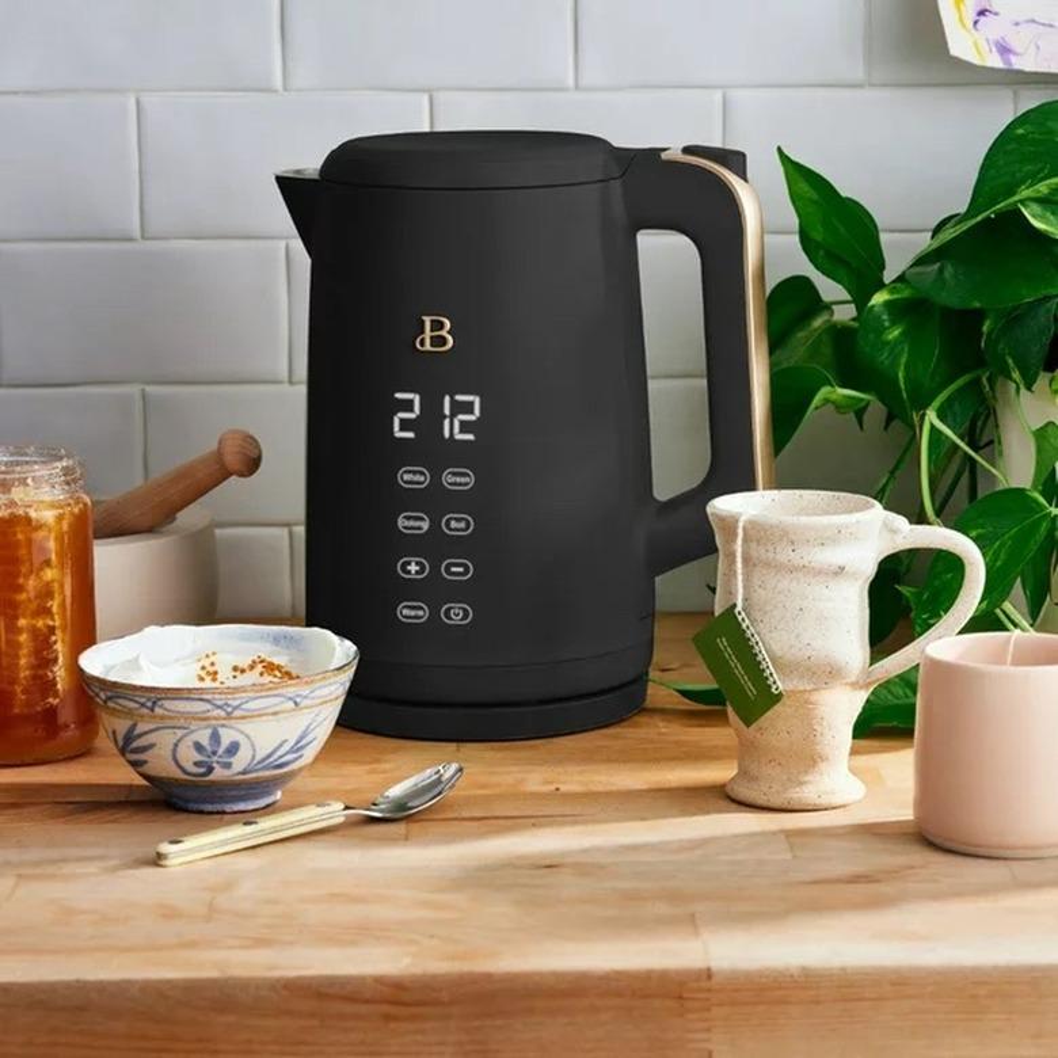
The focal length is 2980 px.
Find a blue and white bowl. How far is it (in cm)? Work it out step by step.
Location: (214, 716)
Edge pixels: (98, 711), (339, 706)
Span in the image = sqrt((339 - 98)^2 + (711 - 706)^2) = 241 px
Physical span: about 9.3 cm
Depth = focal length * physical span / span in the image = 2980 * 9.3 / 241 = 115.0 cm
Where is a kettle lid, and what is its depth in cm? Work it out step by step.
Location: (475, 159)
Edge pixels: (320, 167), (630, 156)
Span in the image = sqrt((630 - 320)^2 + (167 - 156)^2) = 310 px
Physical span: about 12.9 cm
Depth = focal length * physical span / span in the image = 2980 * 12.9 / 310 = 124.0 cm
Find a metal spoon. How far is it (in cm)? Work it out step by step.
Location: (312, 818)
Edge pixels: (155, 856), (459, 780)
Span in the image = sqrt((459 - 155)^2 + (856 - 780)^2) = 313 px
Physical span: about 12.0 cm
Depth = focal length * physical span / span in the image = 2980 * 12.0 / 313 = 114.2 cm
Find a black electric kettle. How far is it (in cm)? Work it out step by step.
Location: (509, 417)
Edge pixels: (472, 738), (541, 136)
Span in the image = sqrt((541 - 472)^2 + (738 - 136)^2) = 606 px
Physical span: about 25.5 cm
Depth = focal length * physical span / span in the image = 2980 * 25.5 / 606 = 125.4 cm
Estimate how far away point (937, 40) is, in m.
1.47
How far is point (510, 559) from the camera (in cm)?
124.3
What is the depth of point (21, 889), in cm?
108.4
